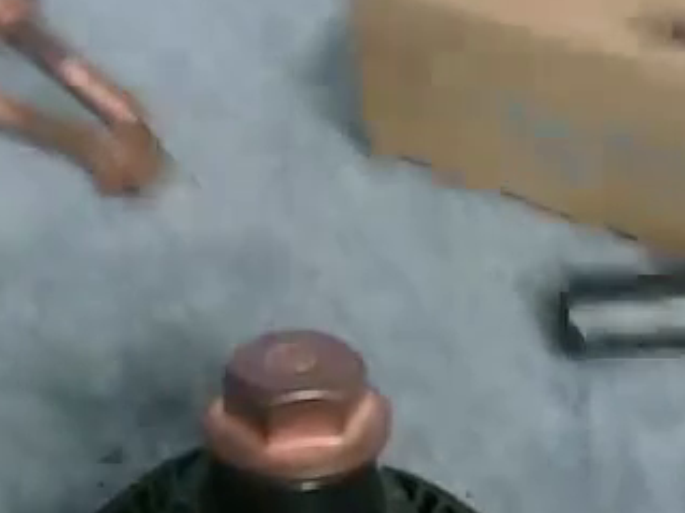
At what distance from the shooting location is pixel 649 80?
185 millimetres

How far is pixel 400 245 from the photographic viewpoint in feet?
0.794

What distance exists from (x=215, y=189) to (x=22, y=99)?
0.080 m

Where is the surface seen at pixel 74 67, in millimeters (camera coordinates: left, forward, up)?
(80, 294, 57)

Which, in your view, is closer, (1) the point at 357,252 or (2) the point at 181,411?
(2) the point at 181,411

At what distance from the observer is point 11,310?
9.69 inches

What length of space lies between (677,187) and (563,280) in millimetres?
39

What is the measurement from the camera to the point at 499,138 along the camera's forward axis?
22.0 cm

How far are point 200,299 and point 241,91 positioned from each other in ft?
0.264

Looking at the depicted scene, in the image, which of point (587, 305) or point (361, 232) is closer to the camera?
point (587, 305)

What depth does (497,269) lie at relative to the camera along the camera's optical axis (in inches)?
9.15

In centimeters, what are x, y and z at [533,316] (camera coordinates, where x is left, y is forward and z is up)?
(-4.4, 22.1, -1.4)

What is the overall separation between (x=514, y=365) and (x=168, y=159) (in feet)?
0.392

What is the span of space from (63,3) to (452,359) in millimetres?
205

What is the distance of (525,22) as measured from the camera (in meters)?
0.196

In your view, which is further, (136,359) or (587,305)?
(136,359)

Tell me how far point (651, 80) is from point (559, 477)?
0.263 ft

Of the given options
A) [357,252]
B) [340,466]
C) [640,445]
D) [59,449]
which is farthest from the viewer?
[357,252]

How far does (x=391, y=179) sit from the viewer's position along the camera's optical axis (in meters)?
0.257

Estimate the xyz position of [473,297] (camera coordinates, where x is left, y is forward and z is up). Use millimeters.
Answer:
(-31, 228, -10)

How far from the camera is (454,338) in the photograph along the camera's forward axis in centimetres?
22.1

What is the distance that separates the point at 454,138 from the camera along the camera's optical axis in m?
0.231

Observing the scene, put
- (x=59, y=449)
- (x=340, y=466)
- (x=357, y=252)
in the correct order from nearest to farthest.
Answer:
(x=340, y=466) → (x=59, y=449) → (x=357, y=252)
